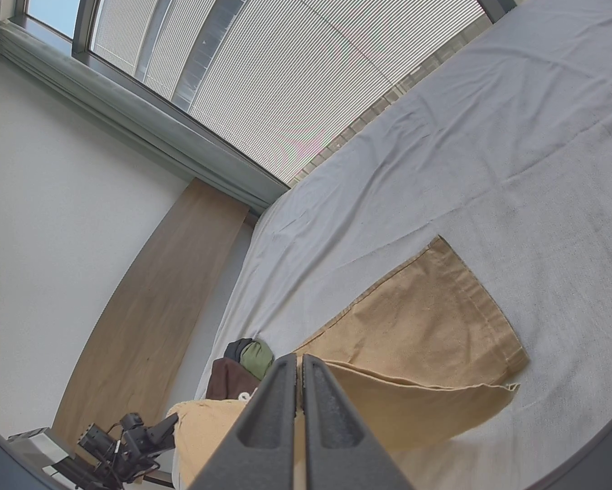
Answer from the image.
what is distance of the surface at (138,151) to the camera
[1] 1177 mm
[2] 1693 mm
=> [1] 1177 mm
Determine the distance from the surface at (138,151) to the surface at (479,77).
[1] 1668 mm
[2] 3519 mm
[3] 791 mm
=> [1] 1668 mm
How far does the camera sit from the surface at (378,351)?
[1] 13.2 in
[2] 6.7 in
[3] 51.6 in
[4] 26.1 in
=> [1] 13.2 in
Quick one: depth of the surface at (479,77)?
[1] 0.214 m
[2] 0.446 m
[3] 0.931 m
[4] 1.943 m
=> [2] 0.446 m
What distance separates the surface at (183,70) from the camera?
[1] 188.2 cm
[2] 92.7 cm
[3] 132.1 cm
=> [2] 92.7 cm
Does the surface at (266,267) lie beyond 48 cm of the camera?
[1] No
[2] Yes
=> [2] Yes
